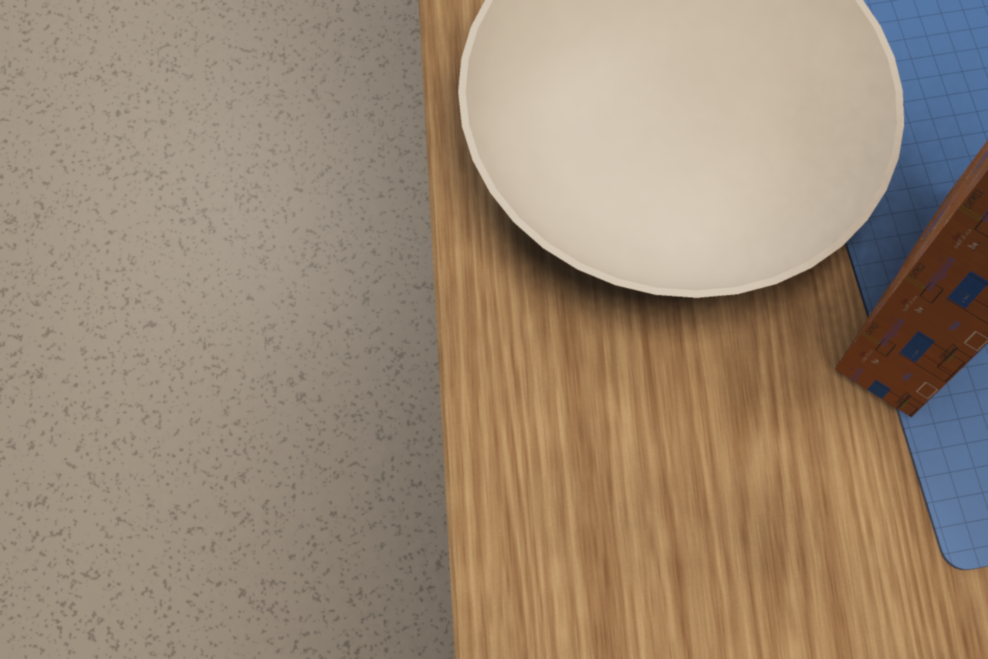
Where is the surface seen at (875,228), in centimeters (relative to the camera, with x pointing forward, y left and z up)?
(59.4, -16.6, 4.4)

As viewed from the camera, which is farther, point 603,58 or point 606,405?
point 603,58

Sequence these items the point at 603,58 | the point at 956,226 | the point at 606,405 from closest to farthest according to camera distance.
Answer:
the point at 956,226 → the point at 606,405 → the point at 603,58

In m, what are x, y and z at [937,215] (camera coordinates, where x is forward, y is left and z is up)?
(0.555, -0.181, 0.046)

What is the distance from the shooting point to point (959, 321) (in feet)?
1.57

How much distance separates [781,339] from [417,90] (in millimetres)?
847

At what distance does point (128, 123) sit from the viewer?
1.34 meters

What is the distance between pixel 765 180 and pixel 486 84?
0.13m

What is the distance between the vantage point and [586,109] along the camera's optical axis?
60.8 cm

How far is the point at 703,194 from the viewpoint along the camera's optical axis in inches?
23.37

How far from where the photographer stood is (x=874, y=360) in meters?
0.54

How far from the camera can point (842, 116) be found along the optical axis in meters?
0.59

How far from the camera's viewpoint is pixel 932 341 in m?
0.50

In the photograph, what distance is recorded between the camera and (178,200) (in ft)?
4.32

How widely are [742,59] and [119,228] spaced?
2.729 feet

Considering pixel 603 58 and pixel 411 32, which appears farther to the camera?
pixel 411 32

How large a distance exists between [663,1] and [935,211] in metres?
0.15
